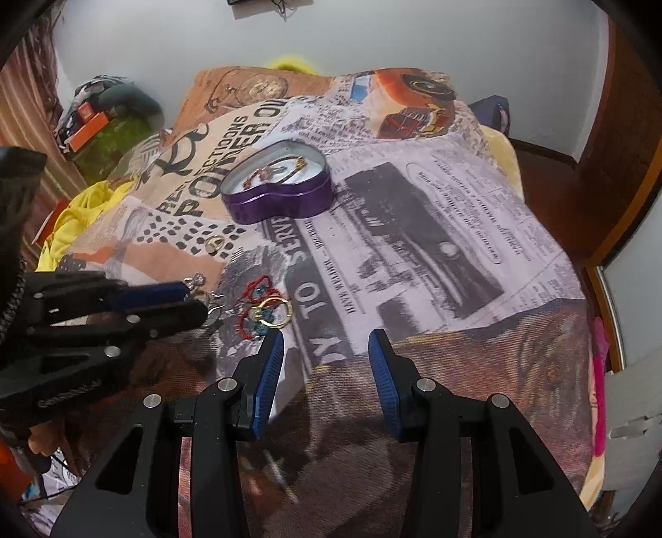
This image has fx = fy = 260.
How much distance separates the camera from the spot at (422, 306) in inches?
5.4 inches
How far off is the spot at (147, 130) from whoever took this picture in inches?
49.3 inches
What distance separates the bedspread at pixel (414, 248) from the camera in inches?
6.6 inches
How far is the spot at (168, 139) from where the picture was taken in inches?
20.1 inches
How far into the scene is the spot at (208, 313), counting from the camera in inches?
6.4 inches
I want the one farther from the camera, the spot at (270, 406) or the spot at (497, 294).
the spot at (497, 294)
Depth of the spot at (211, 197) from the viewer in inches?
10.0 inches
